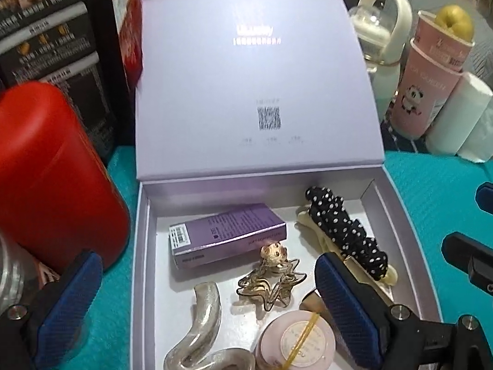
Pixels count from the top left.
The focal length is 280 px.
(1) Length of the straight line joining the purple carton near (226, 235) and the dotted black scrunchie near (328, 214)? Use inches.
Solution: About 3.4 in, straight-line.
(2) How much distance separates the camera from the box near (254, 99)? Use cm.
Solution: Around 23.1 cm.
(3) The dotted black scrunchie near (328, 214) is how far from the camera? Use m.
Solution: 0.214 m.
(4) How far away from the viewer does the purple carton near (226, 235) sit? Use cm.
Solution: About 21.4 cm.
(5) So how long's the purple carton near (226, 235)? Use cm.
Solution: Estimated 8.9 cm.
